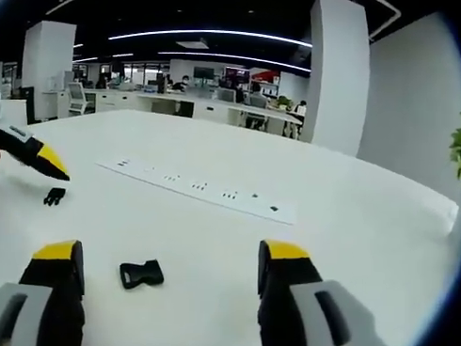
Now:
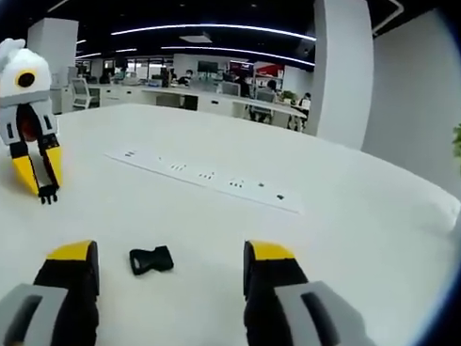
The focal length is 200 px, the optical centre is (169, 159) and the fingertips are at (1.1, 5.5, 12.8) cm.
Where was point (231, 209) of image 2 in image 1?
[224, 221]
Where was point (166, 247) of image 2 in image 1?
[156, 261]
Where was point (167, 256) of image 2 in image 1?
[157, 270]
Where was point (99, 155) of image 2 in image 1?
[92, 164]
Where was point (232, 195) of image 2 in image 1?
[226, 206]
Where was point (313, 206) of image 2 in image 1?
[307, 217]
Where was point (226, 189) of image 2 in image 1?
[219, 200]
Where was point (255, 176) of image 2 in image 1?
[248, 187]
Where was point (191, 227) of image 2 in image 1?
[183, 240]
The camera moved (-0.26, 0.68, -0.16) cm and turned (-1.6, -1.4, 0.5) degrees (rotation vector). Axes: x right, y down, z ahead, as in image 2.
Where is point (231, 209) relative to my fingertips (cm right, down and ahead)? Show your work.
Match in image 1: (224, 221)
Lens distortion: small
Without the rotation = (224, 221) rotated by (1.6, 1.4, -0.5) degrees = (229, 215)
Shift in y = 215 − 209 = 6 px, too small to triangulate
Depth by eye ≈ 19.9 cm
Right of the camera ≈ 6.6 cm
Down from the camera ≈ 5.2 cm
Offset = (right, down, depth) − fingertips = (6.6, 5.2, 19.9) − (1.1, 5.5, 12.8) = (5.5, -0.3, 7.1) cm
If I closed now, would that point be between the fingertips? no
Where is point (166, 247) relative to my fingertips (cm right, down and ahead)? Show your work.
Match in image 1: (156, 261)
Lens distortion: too large to triangulate
Depth by eye ≈ 13.6 cm
Right of the camera ≈ -0.2 cm
Down from the camera ≈ 6.4 cm
Offset = (right, down, depth) − fingertips = (-0.2, 6.4, 13.6) − (1.1, 5.5, 12.8) = (-1.3, 0.9, 0.8) cm
If I closed now, would that point be between the fingertips? maybe
